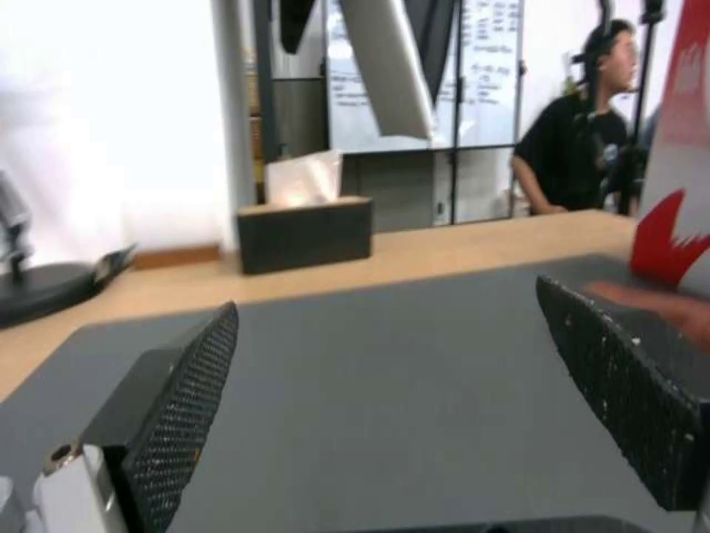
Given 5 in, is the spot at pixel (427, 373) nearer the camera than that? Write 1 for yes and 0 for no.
0

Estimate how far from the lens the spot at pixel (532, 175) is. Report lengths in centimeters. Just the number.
184.2

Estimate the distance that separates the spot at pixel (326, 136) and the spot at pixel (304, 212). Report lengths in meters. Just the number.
1.909

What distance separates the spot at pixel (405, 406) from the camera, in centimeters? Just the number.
29.7

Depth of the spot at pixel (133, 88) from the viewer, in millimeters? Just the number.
658

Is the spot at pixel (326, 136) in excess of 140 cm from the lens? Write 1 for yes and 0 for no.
1

